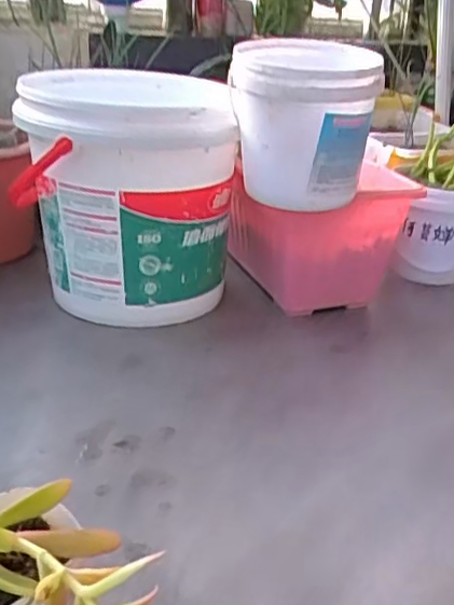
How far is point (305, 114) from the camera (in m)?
0.676
